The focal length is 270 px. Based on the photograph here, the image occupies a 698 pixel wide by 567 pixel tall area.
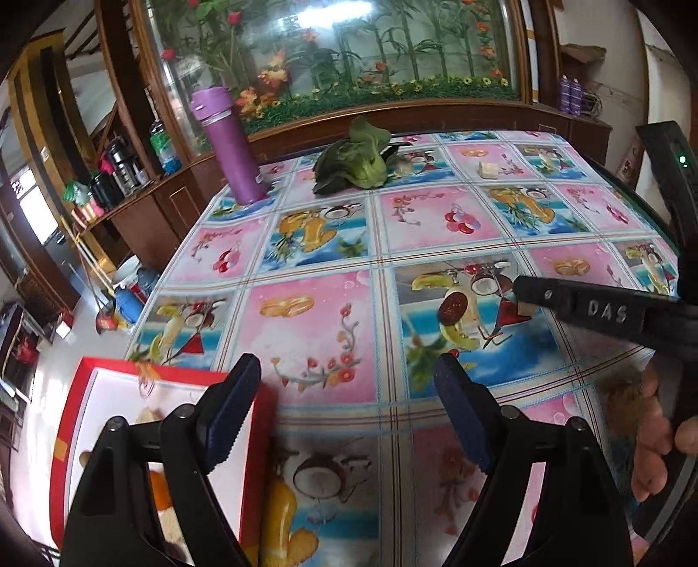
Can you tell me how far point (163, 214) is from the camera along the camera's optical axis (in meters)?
1.133

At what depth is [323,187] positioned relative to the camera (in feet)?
1.217

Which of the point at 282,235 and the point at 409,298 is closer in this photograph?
the point at 409,298

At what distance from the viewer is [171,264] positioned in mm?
331

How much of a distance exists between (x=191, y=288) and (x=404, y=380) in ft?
0.885

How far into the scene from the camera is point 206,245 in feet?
1.188

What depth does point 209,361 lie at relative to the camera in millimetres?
219

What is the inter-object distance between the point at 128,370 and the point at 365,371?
0.230m

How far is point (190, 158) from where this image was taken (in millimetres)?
1110

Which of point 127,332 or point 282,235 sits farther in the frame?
point 127,332

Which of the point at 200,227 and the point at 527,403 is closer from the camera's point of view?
the point at 527,403

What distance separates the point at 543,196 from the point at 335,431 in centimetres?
39.2

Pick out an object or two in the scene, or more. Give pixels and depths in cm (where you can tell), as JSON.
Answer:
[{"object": "glass flower panel", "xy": [349, 52]}, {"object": "leafy green vegetable", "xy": [357, 162], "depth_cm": 33.8}, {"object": "red tray", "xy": [257, 470], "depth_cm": 12.6}, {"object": "purple bottle", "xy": [231, 144], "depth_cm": 36.2}]

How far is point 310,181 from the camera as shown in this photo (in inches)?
17.19

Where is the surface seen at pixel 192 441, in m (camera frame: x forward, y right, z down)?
(0.061, -0.046, 0.046)

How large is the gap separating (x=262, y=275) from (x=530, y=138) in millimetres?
585

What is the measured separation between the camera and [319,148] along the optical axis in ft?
1.793

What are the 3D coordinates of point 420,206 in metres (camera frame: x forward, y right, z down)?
(0.318, 0.094, -0.102)
